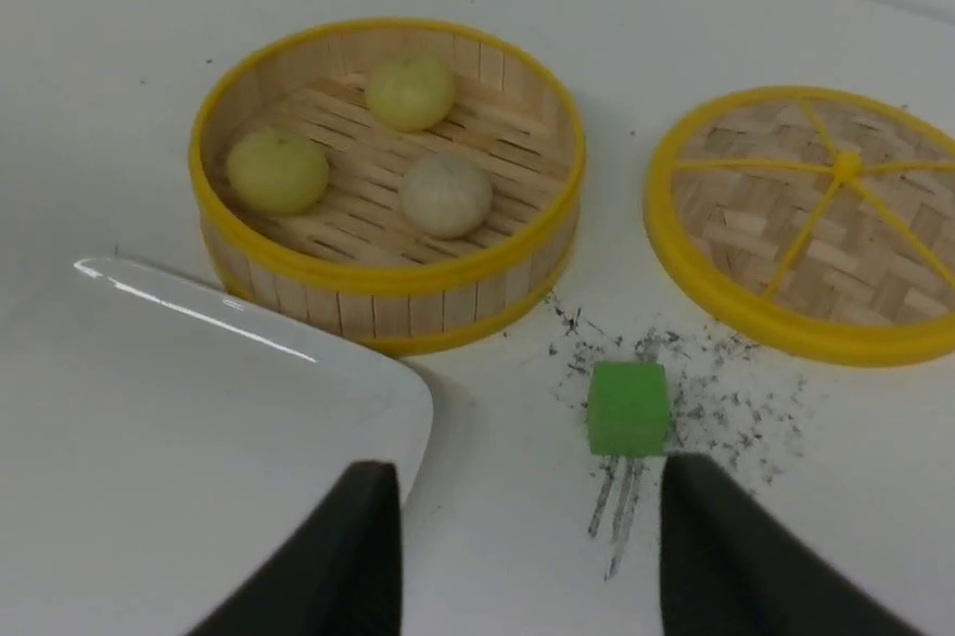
Question: So which one is bigger in real life, the woven lid or the green cube near column 629, row 406? Format: JSON
Answer: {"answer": "woven lid"}

Question: To place the woven lid at the basket near column 408, row 292, which direction across the image would it travel, left or right? Format: JSON
Answer: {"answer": "left"}

Question: Compared to the basket near column 408, row 292, is the green cube near column 629, row 406 down or up on screen? Format: JSON
Answer: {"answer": "down"}

Question: With respect to the woven lid, is the green cube near column 629, row 406 on the right or the left as seen in the photo? Format: JSON
Answer: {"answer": "left"}

Question: Hey, in this wrist-cam shot, is the woven lid down or up from the green cube near column 629, row 406? Format: JSON
Answer: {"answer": "up"}

